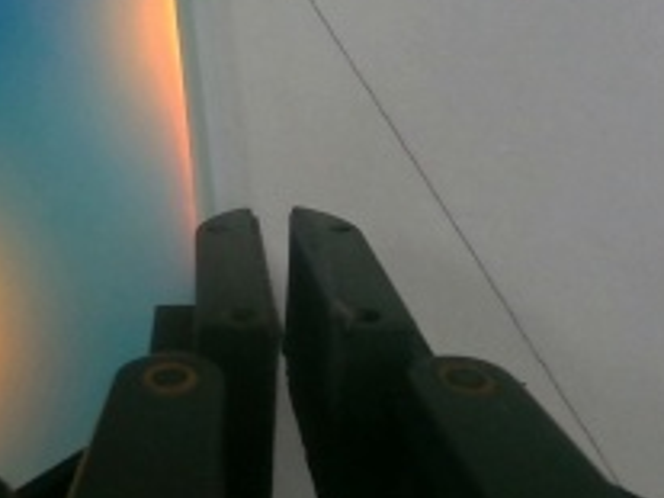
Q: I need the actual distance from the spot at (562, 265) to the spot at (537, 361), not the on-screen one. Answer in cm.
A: approximately 1.7 centimeters
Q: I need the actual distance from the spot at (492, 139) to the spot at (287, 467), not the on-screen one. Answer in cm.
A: approximately 6.9 centimeters
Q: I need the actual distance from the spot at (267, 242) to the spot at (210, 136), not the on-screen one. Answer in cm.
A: approximately 2.4 centimeters
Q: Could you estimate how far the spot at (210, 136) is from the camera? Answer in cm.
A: approximately 13.1 centimeters
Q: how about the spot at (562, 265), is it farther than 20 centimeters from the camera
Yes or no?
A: no
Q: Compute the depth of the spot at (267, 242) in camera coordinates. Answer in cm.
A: approximately 12.7 centimeters
